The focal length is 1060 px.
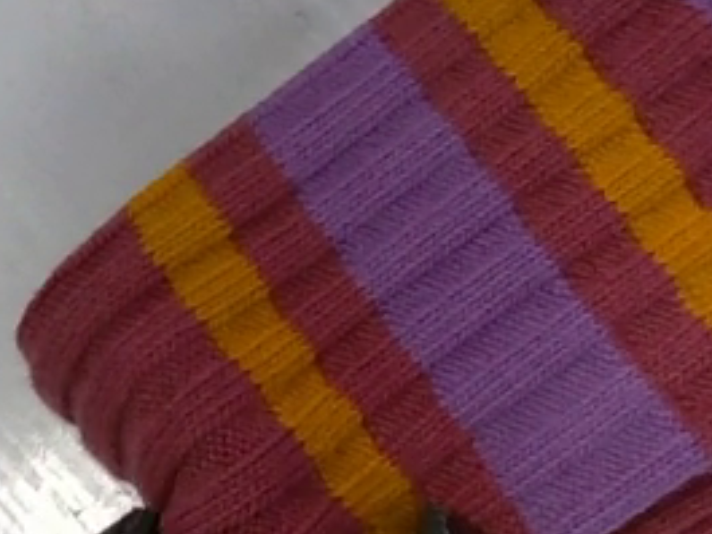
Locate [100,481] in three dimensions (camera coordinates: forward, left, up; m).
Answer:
(0.164, 0.041, -0.034)

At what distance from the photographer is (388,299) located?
139 millimetres

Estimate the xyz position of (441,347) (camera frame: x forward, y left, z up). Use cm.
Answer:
(13.7, -1.1, -1.1)

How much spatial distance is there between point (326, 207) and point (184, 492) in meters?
0.042

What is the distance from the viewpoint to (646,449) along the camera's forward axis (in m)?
0.131

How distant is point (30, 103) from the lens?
7.42 inches

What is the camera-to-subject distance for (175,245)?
144mm

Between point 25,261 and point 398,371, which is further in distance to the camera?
point 25,261

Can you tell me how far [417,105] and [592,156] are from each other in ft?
0.080

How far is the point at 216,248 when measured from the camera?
14.4 cm

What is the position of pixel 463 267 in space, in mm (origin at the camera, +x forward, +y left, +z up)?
(139, -14, 0)

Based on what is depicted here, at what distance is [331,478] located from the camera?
133 millimetres

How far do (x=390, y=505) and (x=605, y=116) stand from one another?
57 millimetres

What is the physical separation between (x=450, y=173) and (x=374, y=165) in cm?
1.0

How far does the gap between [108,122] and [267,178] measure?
5.0 centimetres

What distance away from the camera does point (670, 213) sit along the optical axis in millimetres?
138

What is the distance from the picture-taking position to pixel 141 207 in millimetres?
147

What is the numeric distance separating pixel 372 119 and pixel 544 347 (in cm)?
3.9

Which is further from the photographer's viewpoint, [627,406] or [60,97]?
[60,97]

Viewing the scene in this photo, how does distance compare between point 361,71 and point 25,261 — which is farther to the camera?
point 25,261

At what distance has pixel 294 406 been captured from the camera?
136 millimetres
